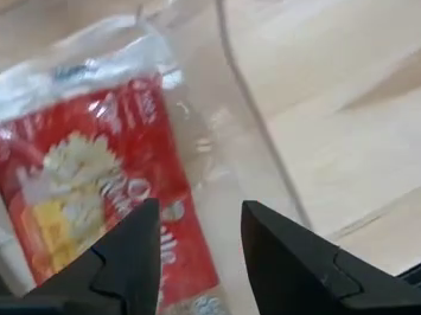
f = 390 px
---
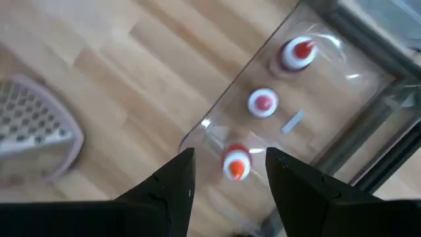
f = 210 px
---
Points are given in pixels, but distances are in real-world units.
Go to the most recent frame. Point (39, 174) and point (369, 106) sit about 47.2 cm from each other.
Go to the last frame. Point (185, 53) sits 30.8 cm from the camera.
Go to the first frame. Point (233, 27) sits 23.8 cm from the camera.
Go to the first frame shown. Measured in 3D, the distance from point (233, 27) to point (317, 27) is 5.4 cm.
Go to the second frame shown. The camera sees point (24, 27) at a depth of 33.0 cm.
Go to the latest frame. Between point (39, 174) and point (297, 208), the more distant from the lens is point (39, 174).
